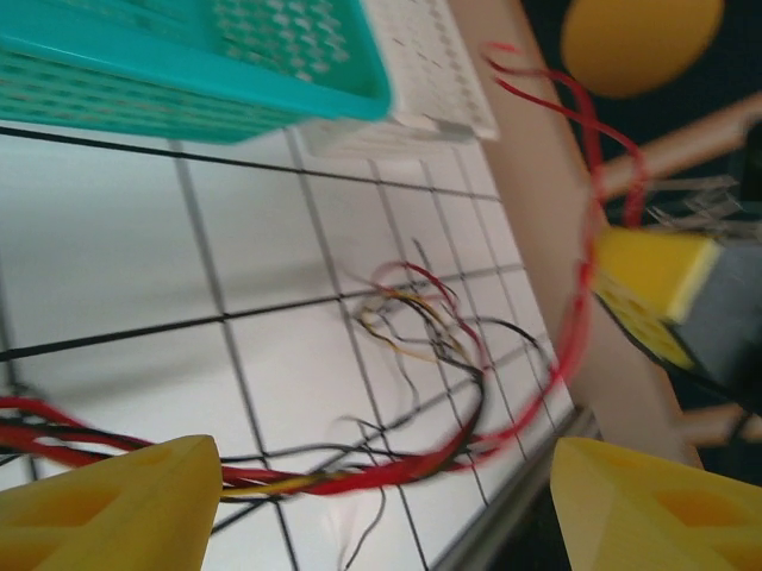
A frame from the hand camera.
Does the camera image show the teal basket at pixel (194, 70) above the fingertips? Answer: yes
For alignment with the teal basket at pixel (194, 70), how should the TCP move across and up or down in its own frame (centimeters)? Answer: left by 6.6 centimeters; up by 6.8 centimeters
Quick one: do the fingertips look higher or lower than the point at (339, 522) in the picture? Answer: higher
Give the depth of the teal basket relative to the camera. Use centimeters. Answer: 16.2 centimeters
